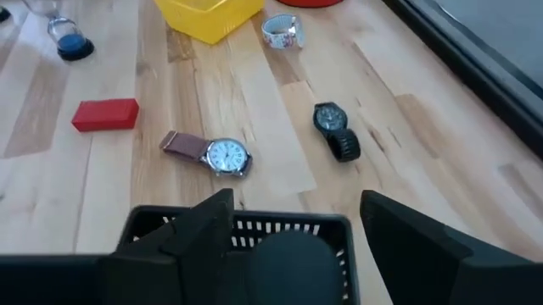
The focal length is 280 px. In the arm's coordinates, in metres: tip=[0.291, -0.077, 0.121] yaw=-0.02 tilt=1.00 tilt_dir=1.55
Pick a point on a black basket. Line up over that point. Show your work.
Black basket: at (254, 228)
Where the gripper would land: (294, 231)
Gap right in the picture ≈ -0.024 m
Gap up in the picture ≈ 0.026 m
Picture right, in the arm's axes = (cos(yaw), sin(yaw)) = (cos(-0.02), sin(-0.02)) = (1.000, -0.020)
Picture up, in the arm's axes = (-sin(yaw), cos(yaw)) = (0.020, 1.000)
Move = gap right × picture right + gap up × picture up = -0.024 × (1.000, -0.020) + 0.026 × (0.020, 1.000) = (-0.023, 0.026) m
Target = tip + move = (0.291, -0.077) + (-0.023, 0.026) = (0.268, -0.051) m
Distance to move = √((-0.023)² + 0.026²) = 0.035 m
Lined up to begin with (within 0.02 m)? 0.035 ≥ 0.02, so no
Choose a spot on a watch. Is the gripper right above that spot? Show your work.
Watch: at (210, 152)
Where the gripper would land: (294, 231)
Gap right in the picture ≈ -0.070 m
Gap up in the picture ≈ 0.109 m
Picture right, in the arm's axes = (cos(yaw), sin(yaw)) = (cos(-0.02), sin(-0.02)) = (1.000, -0.020)
Picture up, in the arm's axes = (-sin(yaw), cos(yaw)) = (0.020, 1.000)
Move = gap right × picture right + gap up × picture up = -0.070 × (1.000, -0.020) + 0.109 × (0.020, 1.000) = (-0.068, 0.110) m
Target = tip + move = (0.291, -0.077) + (-0.068, 0.110) = (0.223, 0.033) m
Distance to move = √((-0.068)² + 0.110²) = 0.129 m
Lined up (within 0.02 m)? 0.129 ≥ 0.02, so no
